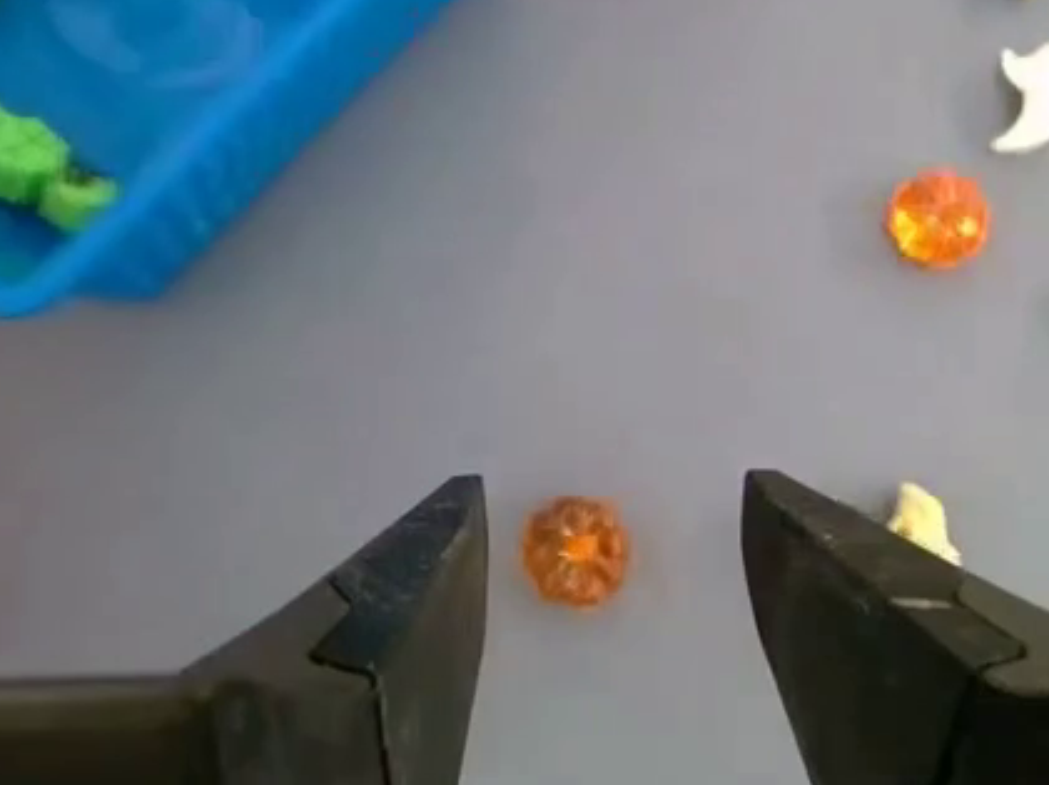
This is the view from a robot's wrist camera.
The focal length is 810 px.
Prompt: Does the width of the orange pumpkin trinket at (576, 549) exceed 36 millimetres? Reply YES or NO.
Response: NO

